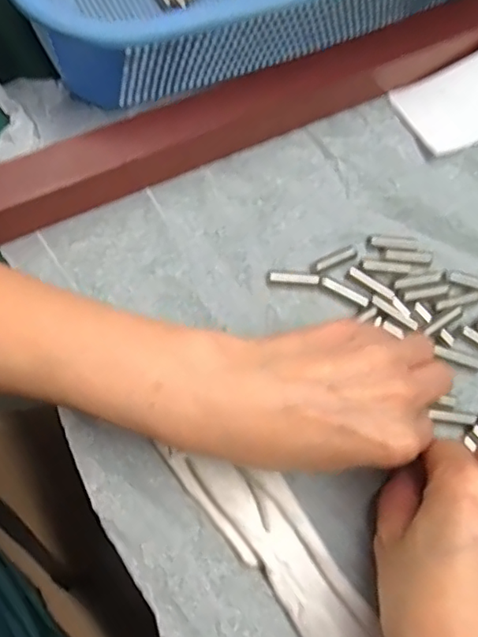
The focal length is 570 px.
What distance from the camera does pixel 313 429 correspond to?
0.784 feet

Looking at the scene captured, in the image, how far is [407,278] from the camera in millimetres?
344

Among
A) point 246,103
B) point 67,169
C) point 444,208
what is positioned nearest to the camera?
point 67,169

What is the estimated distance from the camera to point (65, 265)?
1.000 ft

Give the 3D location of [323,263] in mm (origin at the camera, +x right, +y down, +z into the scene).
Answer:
(43, -32, 333)

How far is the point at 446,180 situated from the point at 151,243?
0.185 meters

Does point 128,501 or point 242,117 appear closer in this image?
point 128,501

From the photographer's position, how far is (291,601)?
10.69 inches

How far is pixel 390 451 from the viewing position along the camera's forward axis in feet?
0.801

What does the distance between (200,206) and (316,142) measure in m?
0.086

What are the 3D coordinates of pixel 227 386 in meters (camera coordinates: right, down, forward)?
(-0.007, 0.026, 0.233)

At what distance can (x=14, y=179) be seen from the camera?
276 mm

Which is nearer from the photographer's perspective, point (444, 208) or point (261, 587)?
point (261, 587)

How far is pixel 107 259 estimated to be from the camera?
31.0 cm

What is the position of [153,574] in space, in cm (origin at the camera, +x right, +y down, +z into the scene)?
(-4.1, 11.5, 26.2)

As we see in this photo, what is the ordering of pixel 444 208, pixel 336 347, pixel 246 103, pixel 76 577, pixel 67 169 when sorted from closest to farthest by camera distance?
pixel 336 347, pixel 67 169, pixel 246 103, pixel 444 208, pixel 76 577

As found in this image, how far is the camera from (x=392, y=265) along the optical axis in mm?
346

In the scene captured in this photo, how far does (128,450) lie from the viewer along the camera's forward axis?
0.922ft

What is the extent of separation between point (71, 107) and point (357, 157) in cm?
17.8

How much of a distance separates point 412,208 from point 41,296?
0.231 m

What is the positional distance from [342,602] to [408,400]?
0.104 meters

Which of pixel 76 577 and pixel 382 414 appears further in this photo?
pixel 76 577

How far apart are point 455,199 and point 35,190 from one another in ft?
0.806
